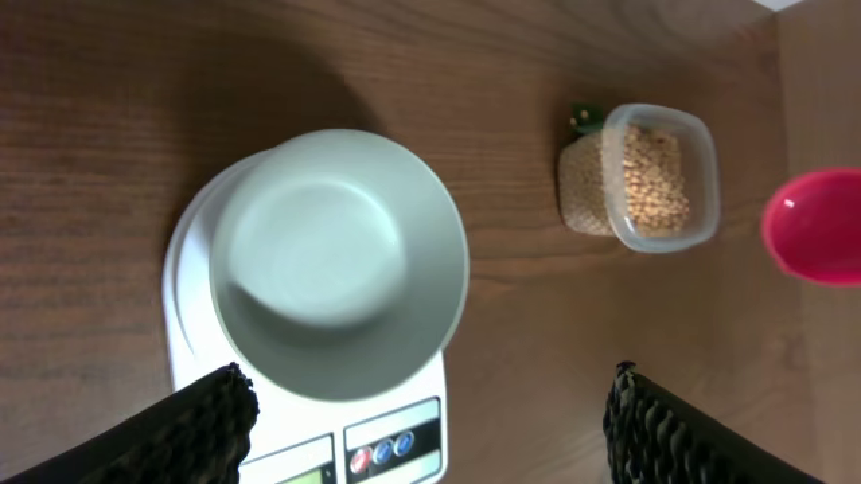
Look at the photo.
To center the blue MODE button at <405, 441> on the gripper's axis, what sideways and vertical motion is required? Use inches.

Left by 0.7 inches; down by 6.4 inches.

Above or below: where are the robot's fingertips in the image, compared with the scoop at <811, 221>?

Below.

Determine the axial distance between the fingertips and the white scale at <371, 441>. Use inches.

4.4 inches.

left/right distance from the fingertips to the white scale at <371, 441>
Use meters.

Left by 0.037 meters.

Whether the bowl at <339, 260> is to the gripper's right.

No.

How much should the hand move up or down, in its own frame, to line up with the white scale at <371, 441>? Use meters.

Down by 0.150 meters.

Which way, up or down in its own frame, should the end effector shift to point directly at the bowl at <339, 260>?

Down.

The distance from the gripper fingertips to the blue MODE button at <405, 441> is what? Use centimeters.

20.3 centimeters.

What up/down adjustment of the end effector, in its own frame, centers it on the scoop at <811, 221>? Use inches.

Down by 1.0 inches.

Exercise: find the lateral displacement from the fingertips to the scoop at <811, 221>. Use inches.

Right by 8.6 inches.

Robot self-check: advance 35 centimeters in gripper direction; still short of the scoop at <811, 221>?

No.

